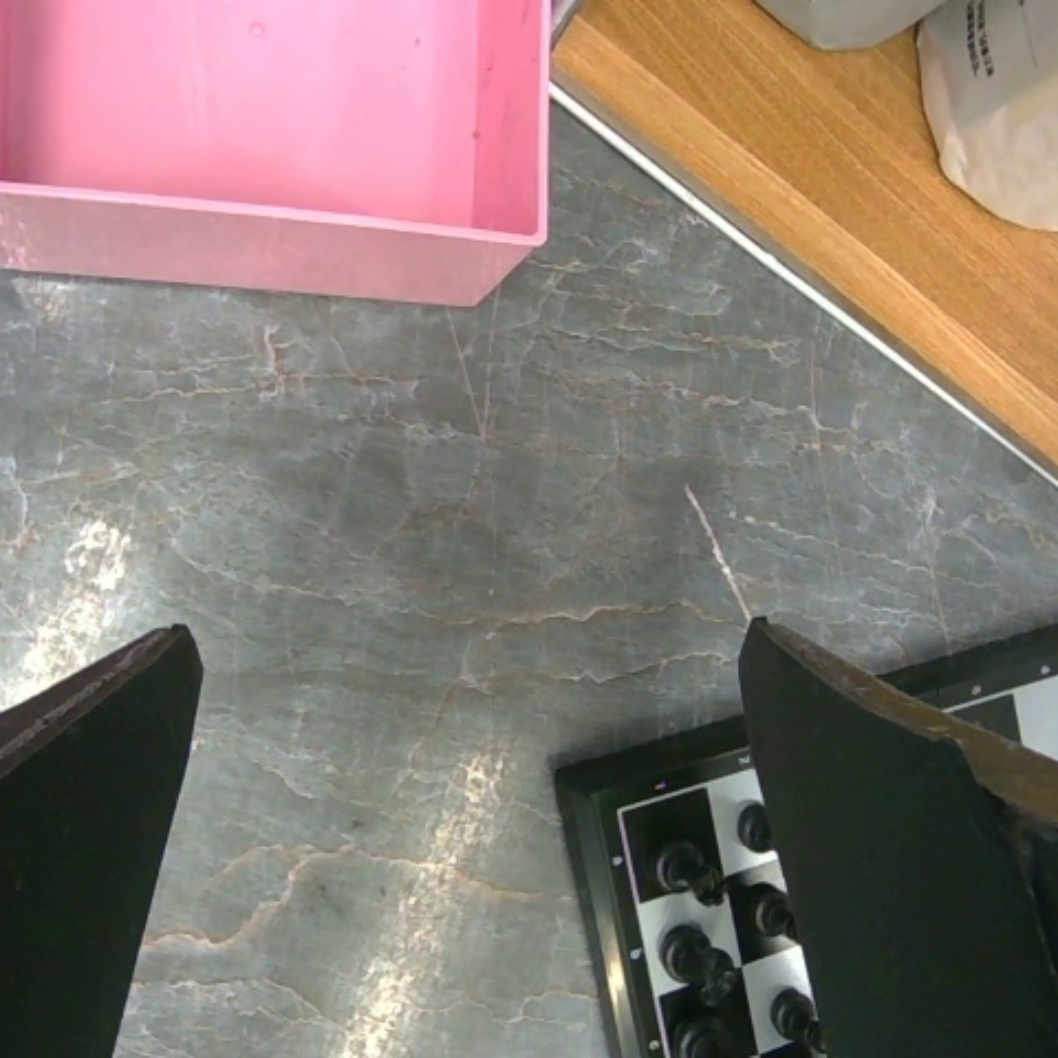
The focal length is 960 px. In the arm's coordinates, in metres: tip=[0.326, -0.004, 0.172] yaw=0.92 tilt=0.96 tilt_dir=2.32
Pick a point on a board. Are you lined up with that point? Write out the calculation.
Board: at (655, 794)
Going straight down, the gripper lands at: (346, 617)
Error right in the picture ≈ 0.100 m
Error up in the picture ≈ -0.059 m
Picture right, in the arm's axes = (cos(yaw), sin(yaw)) = (cos(0.92), sin(0.92)) = (0.606, 0.796)
Picture up, in the arm's axes = (-sin(yaw), cos(yaw)) = (-0.796, 0.606)
Move = error right × picture right + error up × picture up = 0.100 × (0.606, 0.796) + (-0.059) × (-0.796, 0.606) = (0.108, 0.044) m
Target = tip + move = (0.326, -0.004) + (0.108, 0.044) = (0.434, 0.040) m
Length of the move = √(0.108² + 0.044²) = 0.117 m
Lined up (within 0.02 m)? 0.117 ≥ 0.02, so no
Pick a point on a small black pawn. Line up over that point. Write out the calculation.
Small black pawn: at (688, 876)
Going straight down, the gripper lands at: (346, 617)
Error right in the picture ≈ 0.109 m
Error up in the picture ≈ -0.084 m
Picture right, in the arm's axes = (cos(yaw), sin(yaw)) = (cos(0.92), sin(0.92)) = (0.606, 0.796)
Picture up, in the arm's axes = (-sin(yaw), cos(yaw)) = (-0.796, 0.606)
Move = error right × picture right + error up × picture up = 0.109 × (0.606, 0.796) + (-0.084) × (-0.796, 0.606) = (0.133, 0.036) m
Target = tip + move = (0.326, -0.004) + (0.133, 0.036) = (0.459, 0.032) m
Length of the move = √(0.133² + 0.036²) = 0.138 m
Lined up before the move (within 0.02 m)? 0.138 ≥ 0.02, so no
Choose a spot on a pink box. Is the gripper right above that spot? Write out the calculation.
Pink box: at (274, 144)
Going straight down, the gripper lands at: (346, 617)
Error right in the picture ≈ -0.025 m
Error up in the picture ≈ 0.149 m
Picture right, in the arm's axes = (cos(yaw), sin(yaw)) = (cos(0.92), sin(0.92)) = (0.606, 0.796)
Picture up, in the arm's axes = (-sin(yaw), cos(yaw)) = (-0.796, 0.606)
Move = error right × picture right + error up × picture up = -0.025 × (0.606, 0.796) + 0.149 × (-0.796, 0.606) = (-0.134, 0.070) m
Target = tip + move = (0.326, -0.004) + (-0.134, 0.070) = (0.192, 0.066) m
Length of the move = √((-0.134)² + 0.070²) = 0.151 m
Lined up (within 0.02 m)? 0.151 ≥ 0.02, so no
